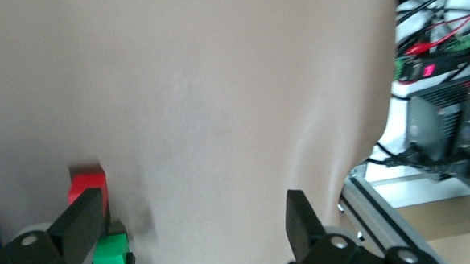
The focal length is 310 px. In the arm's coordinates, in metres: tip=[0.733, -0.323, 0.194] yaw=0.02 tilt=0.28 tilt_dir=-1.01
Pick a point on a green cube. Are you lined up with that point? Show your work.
Green cube: pixel (111, 253)
Going straight down, the gripper lands at: (178, 86)
Offset right in the picture: about -0.098 m
Offset up in the picture: about -0.212 m
Picture right, in the arm's axes = (cos(yaw), sin(yaw)) = (cos(0.02), sin(0.02)) = (1.000, 0.020)
Picture up, in the arm's axes = (-sin(yaw), cos(yaw)) = (-0.020, 1.000)
Move = offset right * picture right + offset up * picture up = -0.098 * (1.000, 0.020) + (-0.212) * (-0.020, 1.000) = (-0.094, -0.214) m
Goal = tip + move = (0.733, -0.323) + (-0.094, -0.214) = (0.639, -0.537) m
Length of the move = sqrt((-0.094)^2 + (-0.214)^2) = 0.234 m
Lined up (within 0.02 m)? 0.234 >= 0.02, so no
